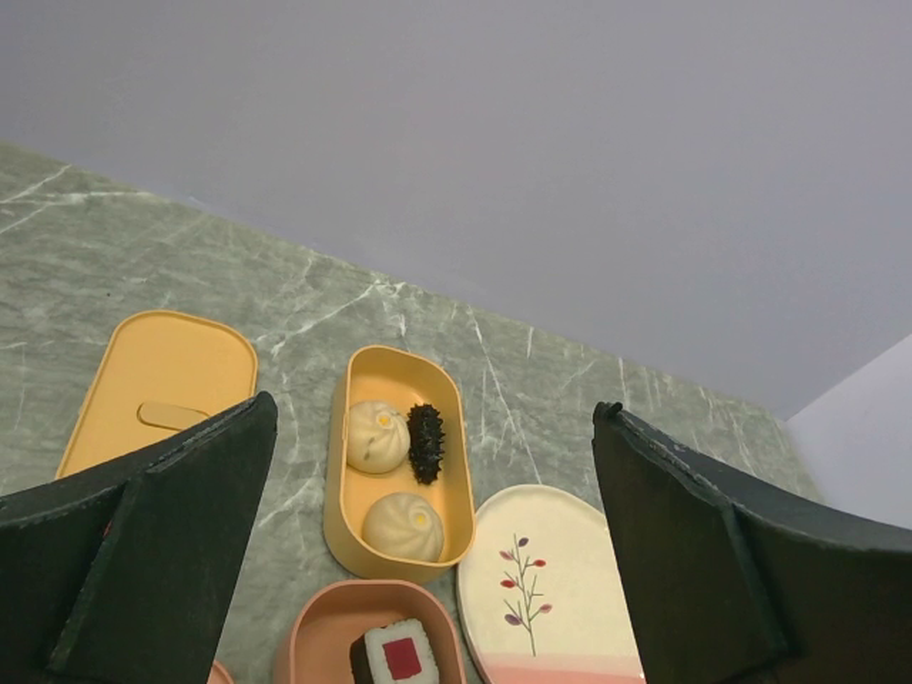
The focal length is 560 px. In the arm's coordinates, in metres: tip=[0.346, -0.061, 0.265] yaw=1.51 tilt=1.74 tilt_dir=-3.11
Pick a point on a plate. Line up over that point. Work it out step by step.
Plate: pixel (543, 606)
Spot straight below the gripper: below the image
Error right in the image ≈ 0.216 m
Error up in the image ≈ 0.100 m
Image right, in the arm's axes = (cos(yaw), sin(yaw)) = (cos(1.51), sin(1.51)) = (0.061, 0.998)
Image up, in the arm's axes = (-sin(yaw), cos(yaw)) = (-0.998, 0.061)
Move = error right × image right + error up × image up = 0.216 × (0.061, 0.998) + 0.100 × (-0.998, 0.061) = (-0.087, 0.222) m
New position = tip + move = (0.346, -0.061) + (-0.087, 0.222) = (0.259, 0.161) m
Distance to move = √((-0.087)² + 0.222²) = 0.238 m
Already lined up (within 0.02 m)? 0.238 ≥ 0.02, so no
